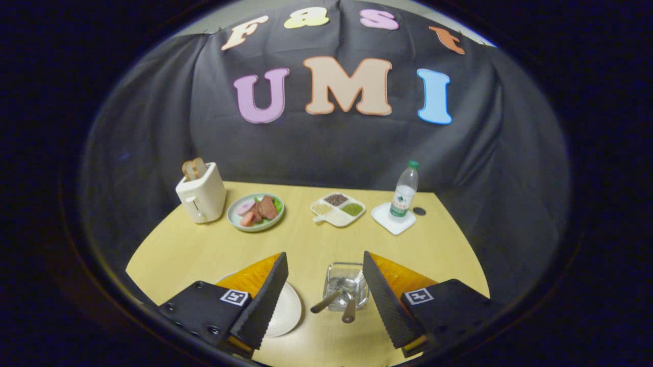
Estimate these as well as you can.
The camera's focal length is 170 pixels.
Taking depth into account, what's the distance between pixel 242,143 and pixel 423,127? 89.4 centimeters
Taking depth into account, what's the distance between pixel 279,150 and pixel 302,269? 63.5 centimeters
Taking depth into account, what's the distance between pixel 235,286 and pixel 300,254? 37.2 centimeters
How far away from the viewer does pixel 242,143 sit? 76.8 centimeters
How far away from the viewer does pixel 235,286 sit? 7.4 centimeters
